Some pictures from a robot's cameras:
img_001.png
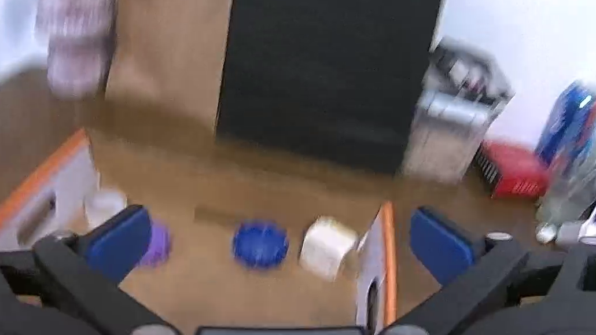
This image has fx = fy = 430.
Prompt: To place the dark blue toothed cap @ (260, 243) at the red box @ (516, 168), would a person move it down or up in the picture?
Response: up

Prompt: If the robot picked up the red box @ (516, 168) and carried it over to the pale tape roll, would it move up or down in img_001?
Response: down

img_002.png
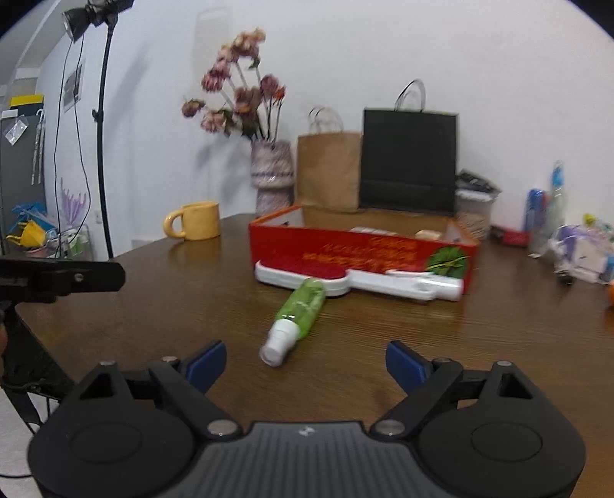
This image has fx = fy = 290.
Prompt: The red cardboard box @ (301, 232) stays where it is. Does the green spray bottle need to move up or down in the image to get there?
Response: up

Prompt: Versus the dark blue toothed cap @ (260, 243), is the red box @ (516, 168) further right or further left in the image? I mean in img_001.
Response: right

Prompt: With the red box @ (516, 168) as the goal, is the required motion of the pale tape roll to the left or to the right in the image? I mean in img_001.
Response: right

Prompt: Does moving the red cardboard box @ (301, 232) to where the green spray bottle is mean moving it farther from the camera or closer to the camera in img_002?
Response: closer

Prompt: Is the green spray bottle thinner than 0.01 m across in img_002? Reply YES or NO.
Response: NO

